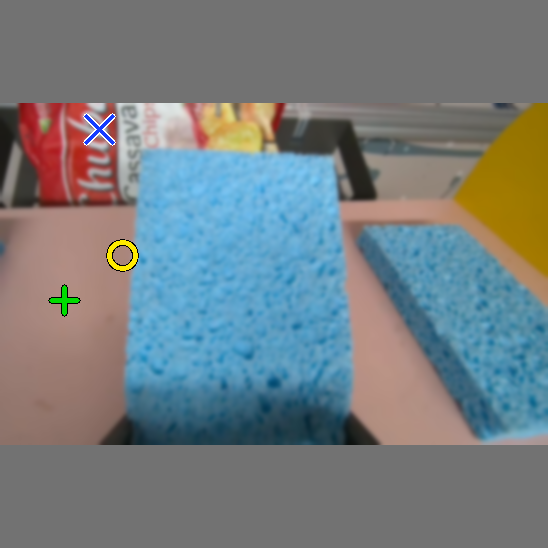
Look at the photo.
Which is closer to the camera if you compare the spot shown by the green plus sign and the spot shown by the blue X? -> spot shown by the green plus sign
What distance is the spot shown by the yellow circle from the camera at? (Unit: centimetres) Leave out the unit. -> 15.5
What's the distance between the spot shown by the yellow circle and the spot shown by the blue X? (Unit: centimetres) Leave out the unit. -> 16.6
